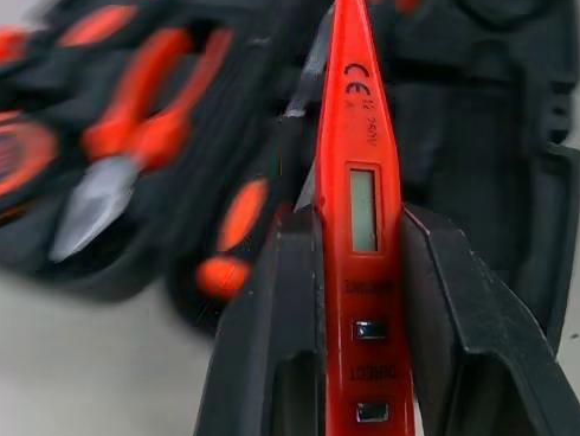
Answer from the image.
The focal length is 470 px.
The distance from the surface at (283, 14) to the surface at (408, 313) is twenty centimetres.
The straight-line distance between the surface at (536, 299) and the surface at (264, 123) is thirteen centimetres.
Straight-line distance, the surface at (475, 63) to the surface at (148, 30): eighteen centimetres.
When the surface at (475, 63) and the surface at (148, 30) are compared by camera distance, the farther is the surface at (148, 30).
The surface at (2, 127) sits twenty-three centimetres from the camera.
The depth of the surface at (536, 299) is fifteen centimetres.
